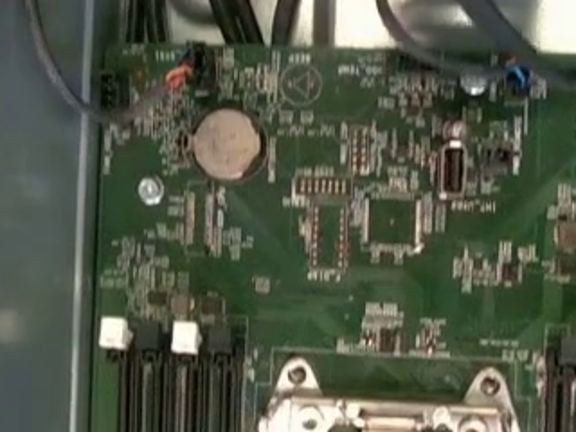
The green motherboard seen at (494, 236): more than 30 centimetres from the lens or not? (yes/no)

no

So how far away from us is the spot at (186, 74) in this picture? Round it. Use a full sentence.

From where the picture was taken, the spot at (186, 74) is about 20 centimetres away.

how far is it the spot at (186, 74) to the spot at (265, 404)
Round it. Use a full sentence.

The real-world distance between the spot at (186, 74) and the spot at (265, 404) is approximately 10 centimetres.

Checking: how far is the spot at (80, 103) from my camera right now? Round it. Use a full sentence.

The range from the camera to the spot at (80, 103) is 19 centimetres.

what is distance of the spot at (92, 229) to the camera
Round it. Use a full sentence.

Along the camera's viewing axis, the spot at (92, 229) is 22 centimetres out.

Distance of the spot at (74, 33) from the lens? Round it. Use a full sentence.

The spot at (74, 33) has a depth from the camera of 21 centimetres.

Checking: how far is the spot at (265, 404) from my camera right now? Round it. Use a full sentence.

The distance between the lens and the spot at (265, 404) is 21 centimetres.

